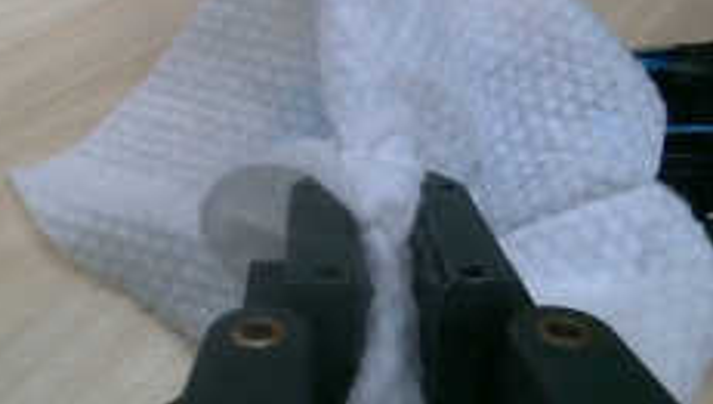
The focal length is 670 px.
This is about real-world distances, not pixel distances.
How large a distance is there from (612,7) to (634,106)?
0.327 feet

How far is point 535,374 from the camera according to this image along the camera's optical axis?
0.06 metres

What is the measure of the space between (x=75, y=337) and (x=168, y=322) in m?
0.02

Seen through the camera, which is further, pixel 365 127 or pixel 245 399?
pixel 365 127

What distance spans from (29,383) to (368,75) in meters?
0.08

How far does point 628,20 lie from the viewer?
201mm

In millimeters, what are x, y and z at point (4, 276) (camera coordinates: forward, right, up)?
(124, -68, -14)

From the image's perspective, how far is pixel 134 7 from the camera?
0.536 feet

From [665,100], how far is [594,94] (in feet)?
0.13

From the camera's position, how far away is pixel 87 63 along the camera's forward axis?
15.2cm

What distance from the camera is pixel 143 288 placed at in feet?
0.37

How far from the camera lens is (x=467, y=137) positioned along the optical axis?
0.11m

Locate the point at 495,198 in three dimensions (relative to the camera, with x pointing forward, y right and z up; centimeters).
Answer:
(11.2, 2.3, 0.1)

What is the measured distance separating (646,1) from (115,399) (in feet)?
0.61

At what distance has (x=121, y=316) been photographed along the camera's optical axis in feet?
0.40

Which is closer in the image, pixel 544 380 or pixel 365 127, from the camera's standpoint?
pixel 544 380

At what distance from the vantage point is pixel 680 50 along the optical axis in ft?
0.52

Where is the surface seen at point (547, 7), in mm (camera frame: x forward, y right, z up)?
(116, 32, 33)

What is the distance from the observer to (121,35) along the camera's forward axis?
159 millimetres
